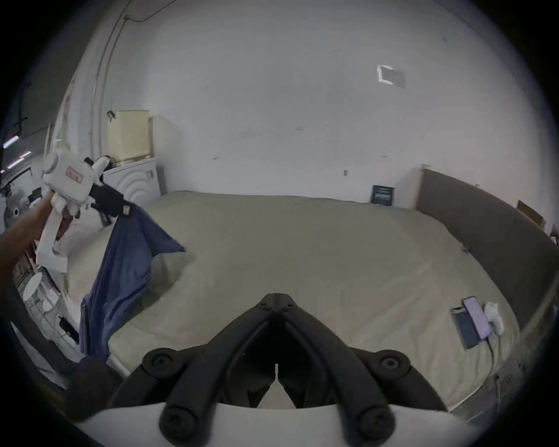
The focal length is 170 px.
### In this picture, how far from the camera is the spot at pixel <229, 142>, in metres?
Around 1.110 m.

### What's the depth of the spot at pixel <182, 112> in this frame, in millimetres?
Around 1045 mm.

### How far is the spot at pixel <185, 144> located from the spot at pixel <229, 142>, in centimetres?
Around 43.3 cm, point to point.

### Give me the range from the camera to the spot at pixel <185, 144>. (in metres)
Depth: 1.166 m.

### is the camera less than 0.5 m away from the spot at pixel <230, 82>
No

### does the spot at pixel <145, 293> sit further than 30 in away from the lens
No

